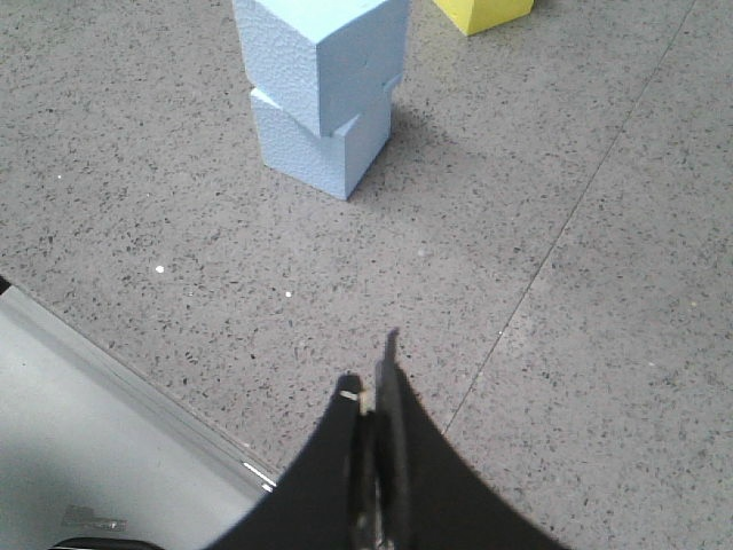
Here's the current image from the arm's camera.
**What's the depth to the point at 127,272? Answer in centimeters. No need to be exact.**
32 cm, roughly.

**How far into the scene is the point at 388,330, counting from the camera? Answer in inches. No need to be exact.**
Depth: 12 in.

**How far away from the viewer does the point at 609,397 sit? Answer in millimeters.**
Maybe 288 mm.

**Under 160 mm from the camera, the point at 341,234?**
No

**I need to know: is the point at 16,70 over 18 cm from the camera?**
Yes

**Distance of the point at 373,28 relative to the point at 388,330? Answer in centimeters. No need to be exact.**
Approximately 15 cm.

